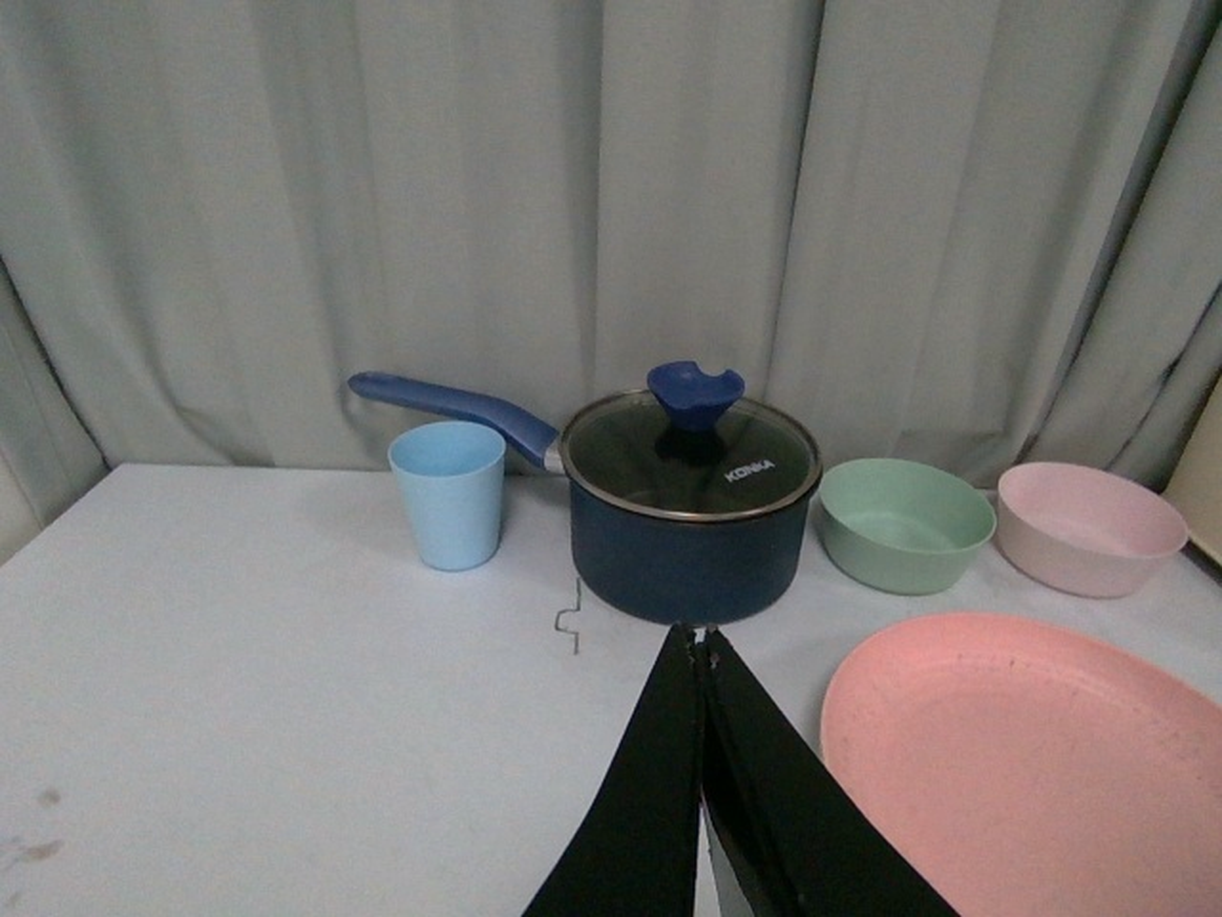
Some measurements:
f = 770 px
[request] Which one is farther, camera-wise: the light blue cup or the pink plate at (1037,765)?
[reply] The light blue cup
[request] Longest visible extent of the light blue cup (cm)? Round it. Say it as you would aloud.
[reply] Ten centimetres
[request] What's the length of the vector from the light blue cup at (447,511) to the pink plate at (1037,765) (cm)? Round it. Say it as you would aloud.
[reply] Thirty-seven centimetres
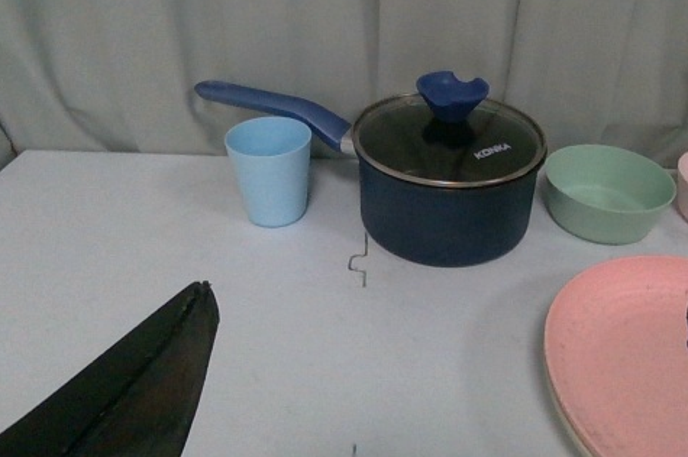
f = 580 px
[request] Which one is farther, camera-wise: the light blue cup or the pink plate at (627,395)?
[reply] The light blue cup
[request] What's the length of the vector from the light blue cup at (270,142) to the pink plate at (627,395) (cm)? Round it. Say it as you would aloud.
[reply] Thirty-seven centimetres
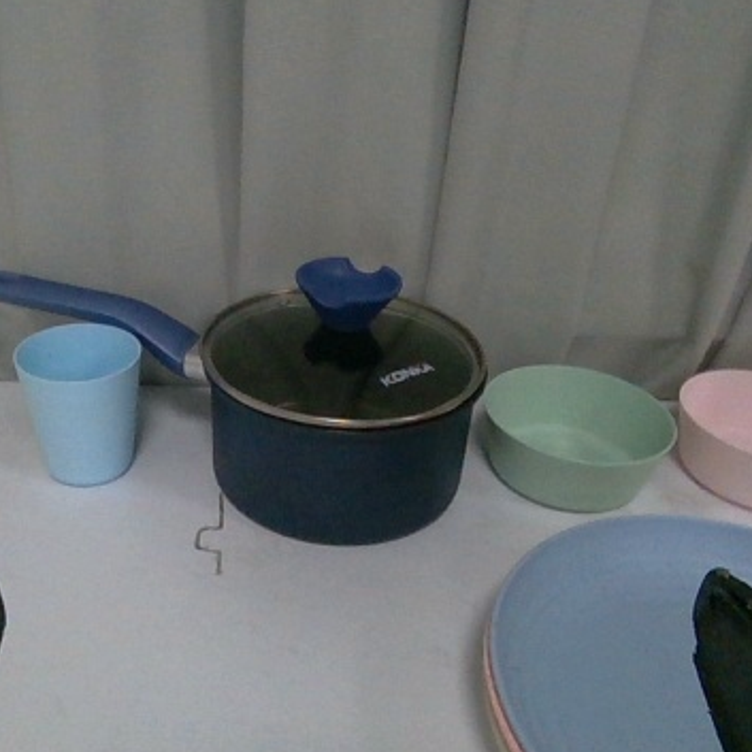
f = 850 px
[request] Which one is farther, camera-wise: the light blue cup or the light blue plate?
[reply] The light blue cup
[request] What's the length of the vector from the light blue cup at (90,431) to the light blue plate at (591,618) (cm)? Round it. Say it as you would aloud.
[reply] Thirty centimetres
